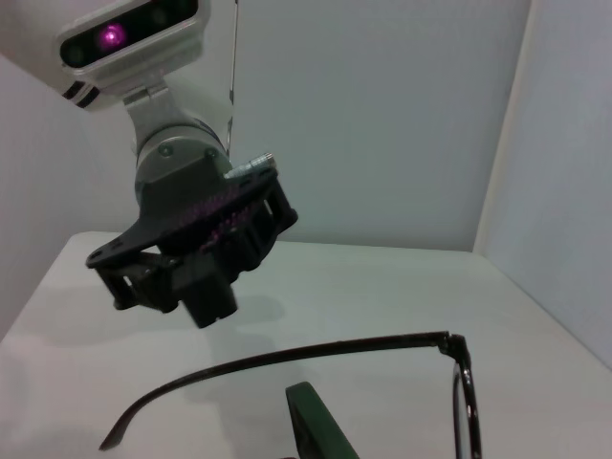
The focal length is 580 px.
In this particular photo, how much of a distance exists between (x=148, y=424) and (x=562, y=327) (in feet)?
1.69

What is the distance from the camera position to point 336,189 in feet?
2.89

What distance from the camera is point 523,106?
0.84 meters

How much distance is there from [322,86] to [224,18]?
15.9 centimetres

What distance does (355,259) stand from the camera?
0.85m

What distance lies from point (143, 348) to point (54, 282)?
17.0 cm

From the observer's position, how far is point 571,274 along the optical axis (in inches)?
28.27

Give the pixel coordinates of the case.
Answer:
[311,422]

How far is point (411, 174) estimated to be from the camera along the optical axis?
0.90 meters

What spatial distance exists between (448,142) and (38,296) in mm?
601

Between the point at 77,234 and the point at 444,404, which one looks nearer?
the point at 444,404

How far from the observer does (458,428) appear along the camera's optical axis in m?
0.51

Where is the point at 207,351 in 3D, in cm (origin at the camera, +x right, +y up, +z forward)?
(-10.4, -11.9, 57.6)

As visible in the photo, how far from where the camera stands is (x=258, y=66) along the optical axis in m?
0.79

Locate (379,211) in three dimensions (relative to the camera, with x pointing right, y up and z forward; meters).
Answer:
(0.105, 0.031, 0.910)

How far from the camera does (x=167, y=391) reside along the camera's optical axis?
1.665 ft

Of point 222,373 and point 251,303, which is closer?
point 222,373

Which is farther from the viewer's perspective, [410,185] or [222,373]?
[410,185]
